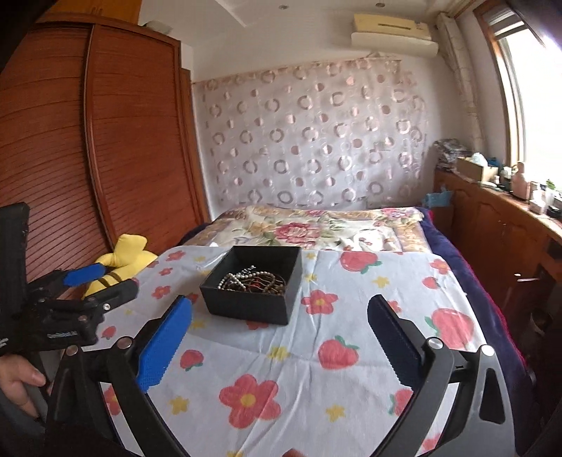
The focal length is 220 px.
How far off is point (x=150, y=265) from point (x=210, y=390), in centimeters? Number only.
Answer:
40
When you look at this photo, can you tell me which of the two, point (x=459, y=311) or point (x=222, y=93), is positioned farther away from the camera that took it?
Answer:
point (x=222, y=93)
Quick one: point (x=150, y=265) nearer the lens than point (x=401, y=152)? Return a boolean.
Answer:
true
Distance between point (x=271, y=177) and point (x=222, y=93) please
(Unit: centimeters) Number only.
Answer:
109
Point (x=214, y=142) is how far from the camera, in centimeters? Number only.
Answer:
213
Depth of point (x=271, y=177) from the viewer, in centimeters? Number only.
Answer:
217
How far off is point (x=210, y=390) from whoever took this picture, in centimeters? Number only.
Answer:
19
